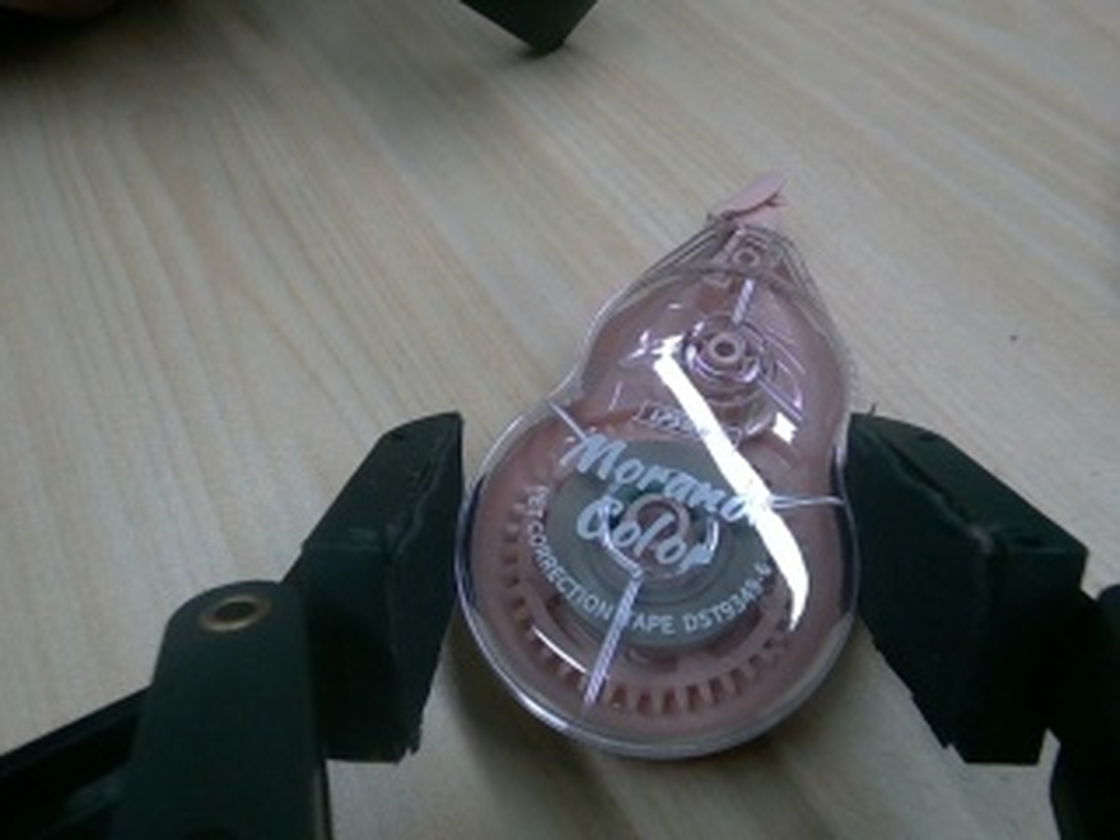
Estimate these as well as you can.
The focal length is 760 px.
Input: Set the gripper width for the pink correction tape: how wide is it (cm)? Answer in JSON.
Output: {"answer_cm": 4.3}
Input: How far into the scene is the pink correction tape, counting from the camera (cm)? Answer in JSON.
Output: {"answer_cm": 8.3}
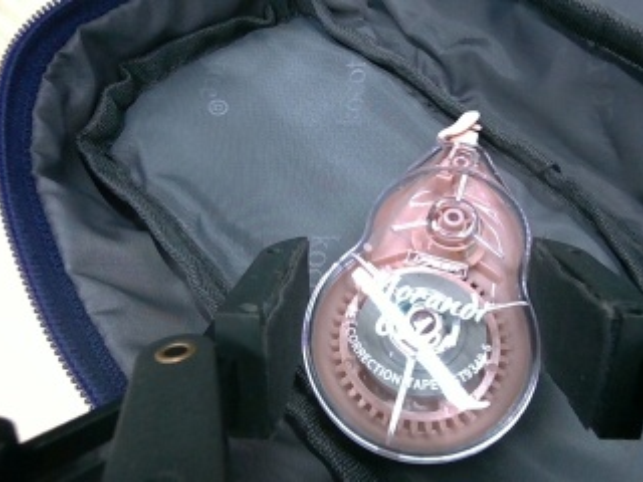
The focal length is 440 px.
Input: How far into the scene is the pink correction tape, counting from the camera (cm)? Answer in JSON.
Output: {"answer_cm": 7.9}
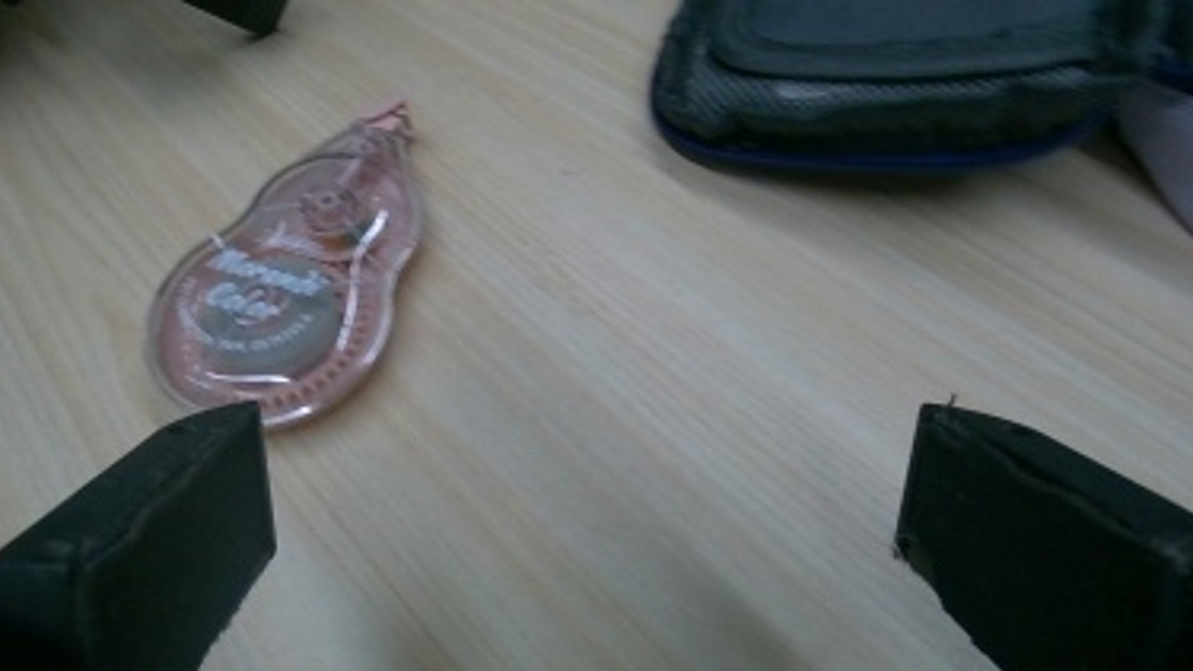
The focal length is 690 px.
Input: How far into the scene is the pink correction tape, counting from the camera (cm)? Answer in JSON.
Output: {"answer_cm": 14.9}
